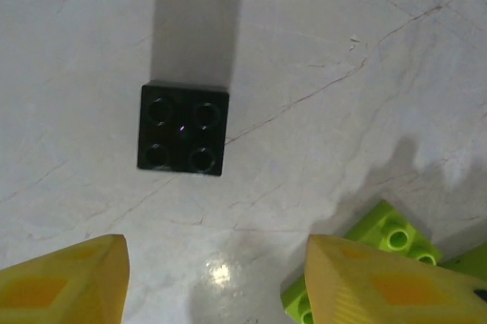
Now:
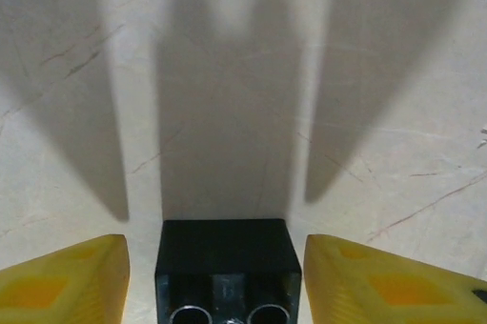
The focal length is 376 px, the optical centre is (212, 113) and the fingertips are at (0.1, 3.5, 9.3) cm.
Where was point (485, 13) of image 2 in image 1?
out of view
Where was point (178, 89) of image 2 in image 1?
out of view
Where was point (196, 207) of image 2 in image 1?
[173, 73]
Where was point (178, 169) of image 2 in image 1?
[163, 45]
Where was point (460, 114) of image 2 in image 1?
[336, 27]
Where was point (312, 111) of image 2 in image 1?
[247, 15]
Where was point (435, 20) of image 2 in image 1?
out of view
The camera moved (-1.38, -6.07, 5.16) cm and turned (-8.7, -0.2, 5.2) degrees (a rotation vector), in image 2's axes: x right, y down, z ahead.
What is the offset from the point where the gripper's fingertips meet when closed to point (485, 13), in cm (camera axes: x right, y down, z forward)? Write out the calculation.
Same point in image 1: out of view, so can't triangulate
Depth ≈ 8.1 cm
Right of the camera = (x - centre x) · depth / focal length = (485 - 212) · 8.1 / 376 = 5.9 cm
Down from the camera = (y - centre y) · depth / focal length = (13 - 113) · 8.1 / 376 = -2.2 cm
Offset = (right, down, depth) - fingertips = (5.9, -2.2, 8.1) - (0.1, 3.5, 9.3) = (5.8, -5.7, -1.2) cm
Between the fingers? no
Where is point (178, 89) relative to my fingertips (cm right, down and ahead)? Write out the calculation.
Same point in image 1: out of view, so can't triangulate
Depth ≈ 8.5 cm
Right of the camera = (x - centre x) · depth / focal length = (178 - 212) · 8.5 / 376 = -0.8 cm
Down from the camera = (y - centre y) · depth / focal length = (89 - 113) · 8.5 / 376 = -0.5 cm
Offset = (right, down, depth) - fingertips = (-0.8, -0.5, 8.5) - (0.1, 3.5, 9.3) = (-0.9, -4.0, -0.8) cm
Between the fingers? no
